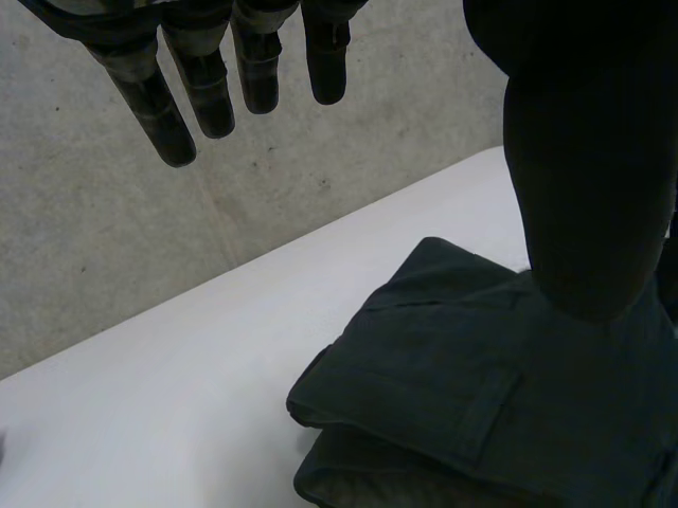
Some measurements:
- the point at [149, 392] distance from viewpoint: 16.7 inches.
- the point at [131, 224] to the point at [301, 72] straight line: 15.0 inches.
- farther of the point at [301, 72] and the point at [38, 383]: The point at [301, 72].
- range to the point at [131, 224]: 25.2 inches.
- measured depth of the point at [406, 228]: 25.1 inches.
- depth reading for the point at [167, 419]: 14.6 inches.
